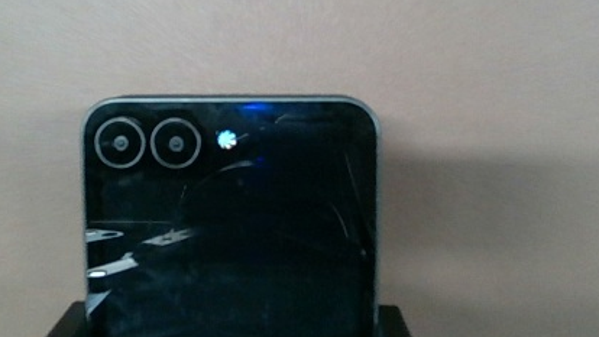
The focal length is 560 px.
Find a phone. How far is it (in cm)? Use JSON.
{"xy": [230, 207], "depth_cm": 13.7}
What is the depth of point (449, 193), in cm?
18.9
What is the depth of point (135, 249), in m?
0.137
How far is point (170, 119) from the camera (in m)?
0.135
